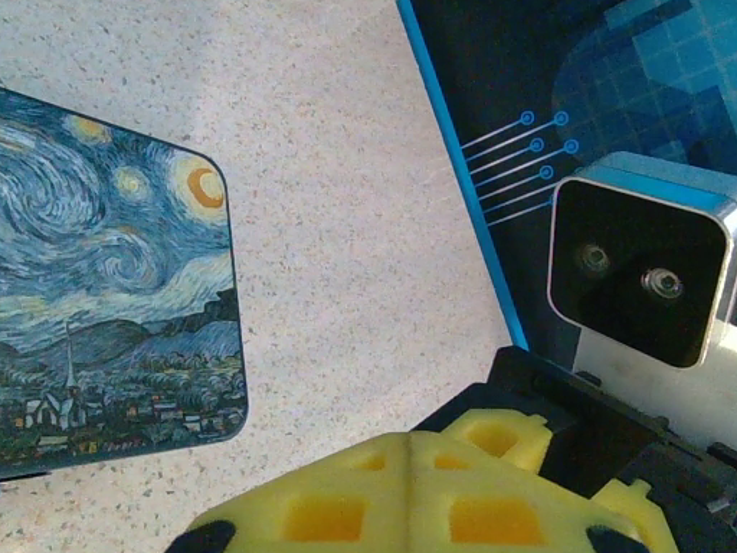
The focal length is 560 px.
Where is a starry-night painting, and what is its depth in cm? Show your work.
Position in the image: (92, 343)
Opposite edges: (94, 121), (94, 460)
Size in pixels = 460 - 121 = 339 px
Physical size ≈ 12.6 cm
Distance from the camera = focal length · physical size / size in pixels = 560 · 12.6 / 339 = 20.8 cm
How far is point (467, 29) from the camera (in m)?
0.744
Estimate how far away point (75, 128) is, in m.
0.210
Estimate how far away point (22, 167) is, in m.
0.190
